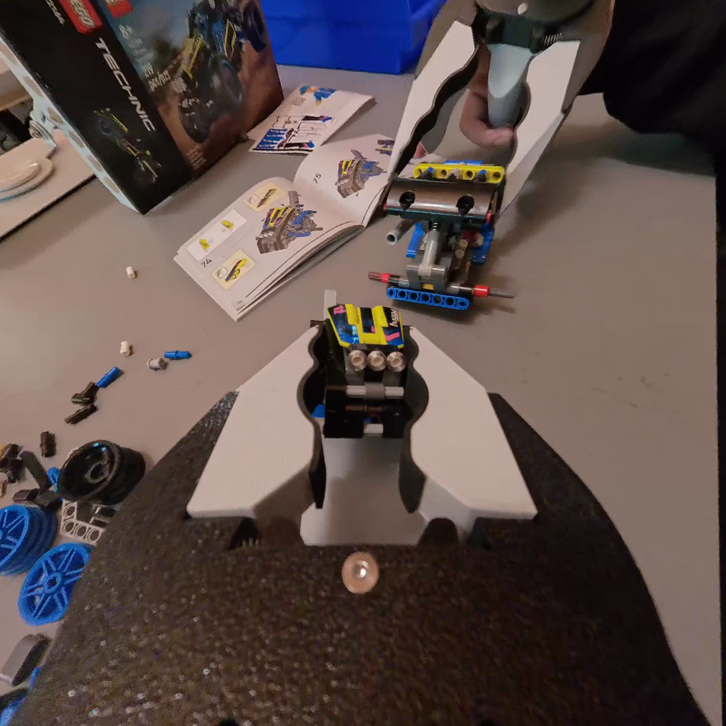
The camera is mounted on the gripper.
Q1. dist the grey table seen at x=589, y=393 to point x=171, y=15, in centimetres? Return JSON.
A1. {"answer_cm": 43.8}

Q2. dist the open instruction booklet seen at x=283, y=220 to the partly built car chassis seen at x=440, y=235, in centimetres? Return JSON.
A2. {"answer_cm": 14.4}

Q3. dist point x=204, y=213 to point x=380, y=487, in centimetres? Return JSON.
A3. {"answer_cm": 30.0}

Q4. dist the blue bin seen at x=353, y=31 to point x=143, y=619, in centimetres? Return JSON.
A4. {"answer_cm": 59.5}

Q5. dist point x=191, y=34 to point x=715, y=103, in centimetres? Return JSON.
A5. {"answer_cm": 43.4}

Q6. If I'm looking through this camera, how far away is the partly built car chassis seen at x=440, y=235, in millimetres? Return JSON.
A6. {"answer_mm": 180}

